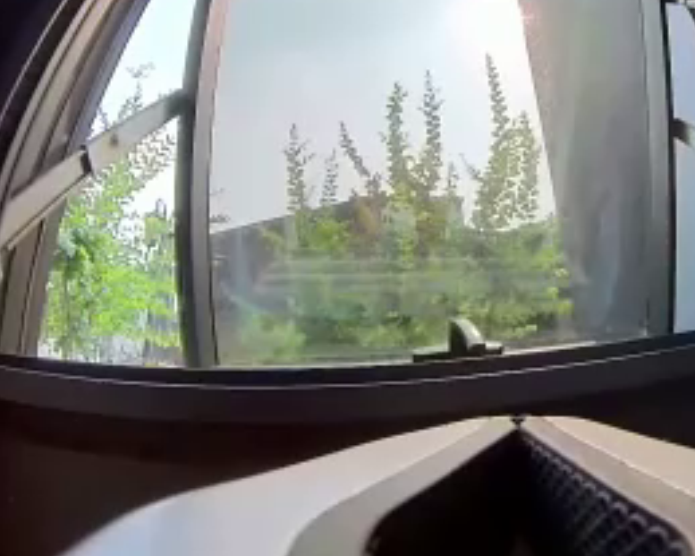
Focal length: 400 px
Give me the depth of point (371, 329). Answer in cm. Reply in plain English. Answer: The distance between the lens and point (371, 329) is 56.8 cm.
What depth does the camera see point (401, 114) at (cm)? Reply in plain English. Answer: From the viewpoint of this photo, point (401, 114) is 52.3 cm away.
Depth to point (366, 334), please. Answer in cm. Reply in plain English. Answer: From where the picture was taken, point (366, 334) is about 57.0 cm away.
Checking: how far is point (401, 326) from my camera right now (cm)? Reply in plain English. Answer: From the lens, point (401, 326) is about 56.4 cm away.
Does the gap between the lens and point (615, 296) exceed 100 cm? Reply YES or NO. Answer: NO
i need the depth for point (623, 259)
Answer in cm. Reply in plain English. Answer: The distance from the camera to point (623, 259) is 52.3 cm.
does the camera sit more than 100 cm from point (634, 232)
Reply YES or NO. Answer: NO
